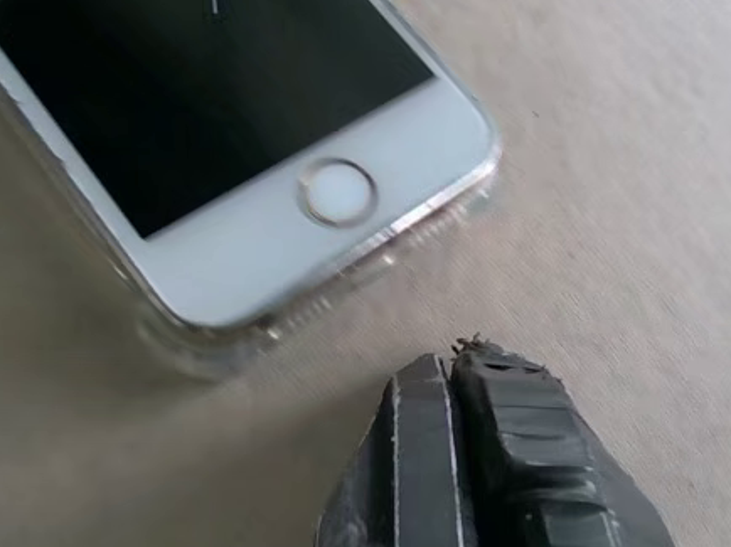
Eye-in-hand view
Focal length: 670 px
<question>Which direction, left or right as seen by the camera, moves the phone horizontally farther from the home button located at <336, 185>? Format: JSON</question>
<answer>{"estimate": "left"}</answer>
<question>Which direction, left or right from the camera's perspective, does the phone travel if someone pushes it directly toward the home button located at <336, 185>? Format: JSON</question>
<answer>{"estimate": "right"}</answer>
